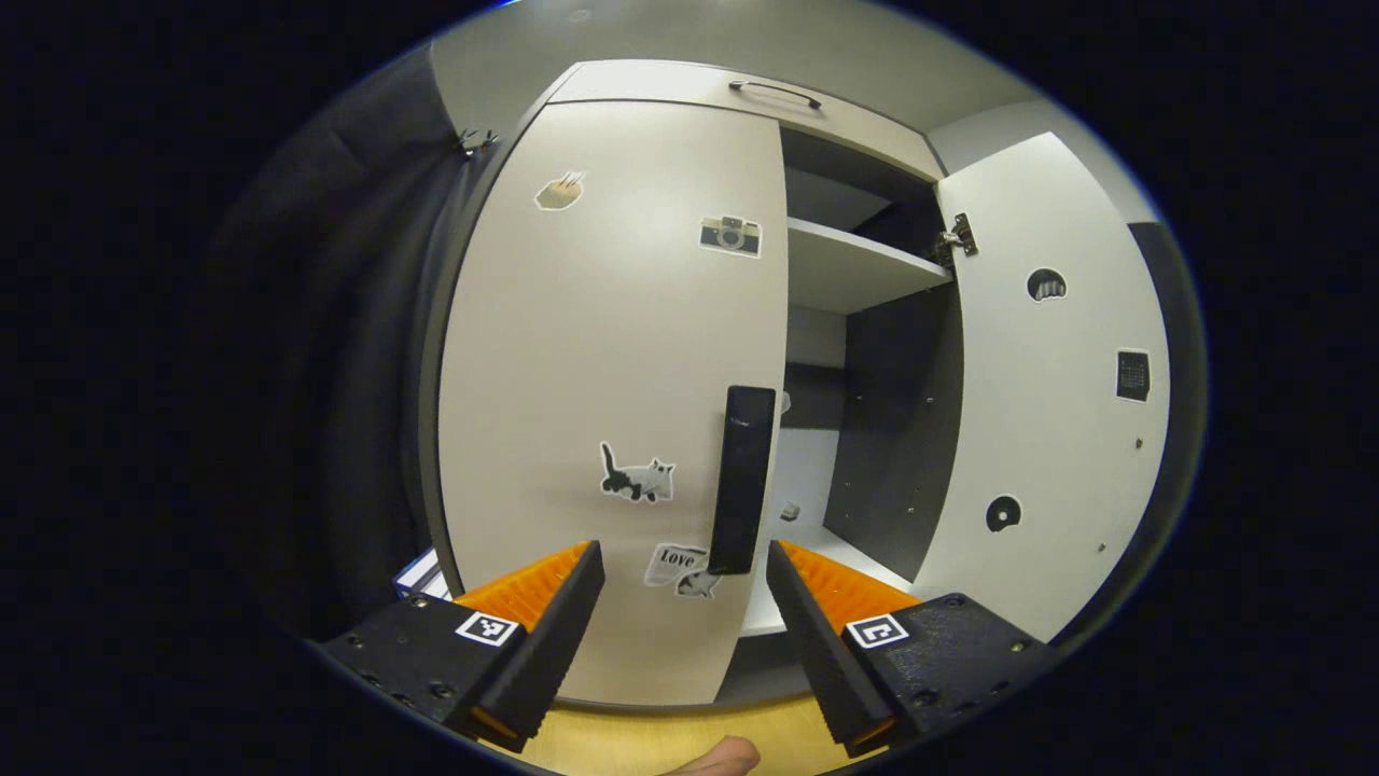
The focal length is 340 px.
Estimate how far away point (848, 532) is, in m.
0.49
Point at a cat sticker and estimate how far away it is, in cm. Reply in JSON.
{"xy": [639, 483], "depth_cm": 22.5}
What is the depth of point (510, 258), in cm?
20.5
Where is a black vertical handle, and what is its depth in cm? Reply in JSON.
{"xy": [749, 418], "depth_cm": 19.6}
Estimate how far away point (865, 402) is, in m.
0.49
